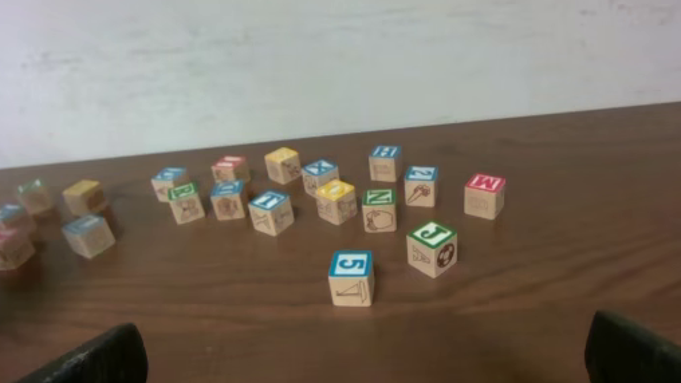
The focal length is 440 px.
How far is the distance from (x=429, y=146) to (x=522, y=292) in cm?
26.9

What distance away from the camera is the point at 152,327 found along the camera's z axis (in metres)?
0.34

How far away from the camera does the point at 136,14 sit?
1.809ft

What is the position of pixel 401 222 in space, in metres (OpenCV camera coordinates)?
(0.059, 0.030, 0.417)

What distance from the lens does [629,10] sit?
20.80 inches

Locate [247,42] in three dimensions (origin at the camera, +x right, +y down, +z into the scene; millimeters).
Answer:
(-118, -191, 564)

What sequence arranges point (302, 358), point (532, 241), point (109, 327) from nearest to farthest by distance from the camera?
point (302, 358) < point (109, 327) < point (532, 241)

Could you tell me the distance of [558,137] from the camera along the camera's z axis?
531 mm

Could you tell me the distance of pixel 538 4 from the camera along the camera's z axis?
0.53 meters

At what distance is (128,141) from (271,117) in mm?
214

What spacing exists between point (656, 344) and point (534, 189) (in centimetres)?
39.1

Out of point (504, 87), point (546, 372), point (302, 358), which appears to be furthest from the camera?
point (504, 87)

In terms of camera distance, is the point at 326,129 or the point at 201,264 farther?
the point at 326,129

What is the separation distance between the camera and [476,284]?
33.3 centimetres

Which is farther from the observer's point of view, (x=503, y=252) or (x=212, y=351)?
(x=503, y=252)

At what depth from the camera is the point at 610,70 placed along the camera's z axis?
56.5cm

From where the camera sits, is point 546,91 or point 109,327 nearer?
point 109,327

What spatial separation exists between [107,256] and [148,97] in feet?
0.86

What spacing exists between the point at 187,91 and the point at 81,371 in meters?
0.57

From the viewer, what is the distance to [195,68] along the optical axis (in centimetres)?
58.3

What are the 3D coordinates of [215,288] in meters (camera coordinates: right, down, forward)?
(-0.106, 0.082, 0.371)

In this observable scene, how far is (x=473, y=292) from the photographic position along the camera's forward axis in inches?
12.85

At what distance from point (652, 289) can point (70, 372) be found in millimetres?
359
